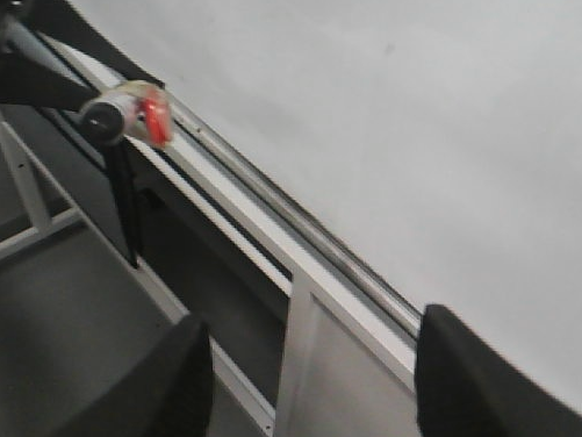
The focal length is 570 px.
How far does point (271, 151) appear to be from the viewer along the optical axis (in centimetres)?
37.6

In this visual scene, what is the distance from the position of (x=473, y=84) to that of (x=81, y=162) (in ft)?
1.97

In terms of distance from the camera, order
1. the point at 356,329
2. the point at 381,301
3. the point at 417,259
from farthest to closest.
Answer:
the point at 356,329 > the point at 381,301 > the point at 417,259

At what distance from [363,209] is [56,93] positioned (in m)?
0.17

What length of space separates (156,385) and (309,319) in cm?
38.1

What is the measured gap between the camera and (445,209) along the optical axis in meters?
0.28

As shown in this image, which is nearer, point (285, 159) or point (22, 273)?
point (285, 159)

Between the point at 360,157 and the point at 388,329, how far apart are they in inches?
5.28

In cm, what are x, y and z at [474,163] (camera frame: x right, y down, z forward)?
(8.2, -2.5, 24.9)

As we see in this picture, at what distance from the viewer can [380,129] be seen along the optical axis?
28.5 centimetres

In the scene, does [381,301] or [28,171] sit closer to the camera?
[381,301]

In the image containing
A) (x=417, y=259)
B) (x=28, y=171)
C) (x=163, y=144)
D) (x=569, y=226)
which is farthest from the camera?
(x=28, y=171)

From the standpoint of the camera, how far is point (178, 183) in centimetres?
53.8

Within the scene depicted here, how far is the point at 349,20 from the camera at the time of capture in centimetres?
26.5

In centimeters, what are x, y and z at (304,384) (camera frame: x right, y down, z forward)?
(1.4, 15.9, 55.6)

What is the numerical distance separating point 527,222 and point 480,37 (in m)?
0.08

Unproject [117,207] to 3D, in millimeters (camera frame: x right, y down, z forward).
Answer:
(-214, -14, 719)

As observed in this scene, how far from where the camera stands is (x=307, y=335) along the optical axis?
48.1cm

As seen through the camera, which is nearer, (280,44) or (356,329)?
(280,44)

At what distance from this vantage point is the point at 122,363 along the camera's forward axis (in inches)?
46.73

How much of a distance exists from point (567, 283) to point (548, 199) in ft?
0.13

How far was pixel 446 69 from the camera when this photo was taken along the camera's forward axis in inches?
9.29

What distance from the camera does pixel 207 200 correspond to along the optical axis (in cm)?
51.6
